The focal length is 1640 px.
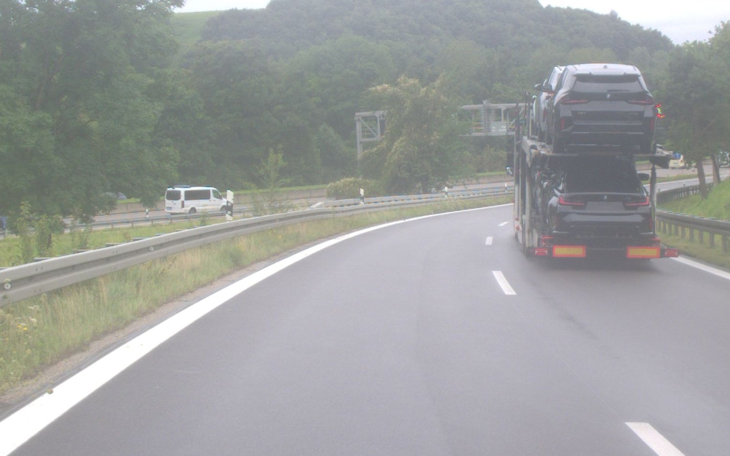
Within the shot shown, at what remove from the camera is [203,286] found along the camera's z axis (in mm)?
21813

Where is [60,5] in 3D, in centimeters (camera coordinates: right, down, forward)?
(-947, -687, 5075)

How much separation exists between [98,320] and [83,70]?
39.4 m

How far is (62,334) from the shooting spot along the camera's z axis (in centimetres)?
1418

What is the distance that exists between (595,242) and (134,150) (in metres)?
26.0

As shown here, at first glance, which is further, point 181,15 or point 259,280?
point 181,15

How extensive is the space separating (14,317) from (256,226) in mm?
18201

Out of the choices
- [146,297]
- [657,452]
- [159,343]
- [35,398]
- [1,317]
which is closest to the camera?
[657,452]

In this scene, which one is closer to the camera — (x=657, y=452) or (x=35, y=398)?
(x=657, y=452)

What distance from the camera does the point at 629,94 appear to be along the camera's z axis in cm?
2760

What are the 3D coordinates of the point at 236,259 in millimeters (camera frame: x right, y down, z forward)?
(-2075, 499, 26455)

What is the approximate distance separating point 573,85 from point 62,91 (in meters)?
25.7

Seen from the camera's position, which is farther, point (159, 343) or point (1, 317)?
point (159, 343)

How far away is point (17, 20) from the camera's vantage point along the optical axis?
4988cm

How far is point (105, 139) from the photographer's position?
179 feet

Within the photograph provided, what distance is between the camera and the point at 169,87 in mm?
57380

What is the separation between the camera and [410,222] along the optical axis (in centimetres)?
6066

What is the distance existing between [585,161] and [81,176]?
26.9m

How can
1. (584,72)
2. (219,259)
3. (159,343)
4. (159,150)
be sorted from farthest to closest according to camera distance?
1. (159,150)
2. (584,72)
3. (219,259)
4. (159,343)

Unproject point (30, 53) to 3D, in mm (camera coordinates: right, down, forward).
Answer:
(-10969, -5672, 53475)

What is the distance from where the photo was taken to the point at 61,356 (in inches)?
524

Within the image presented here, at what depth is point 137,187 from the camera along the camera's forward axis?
54066 millimetres

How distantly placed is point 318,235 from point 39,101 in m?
13.5
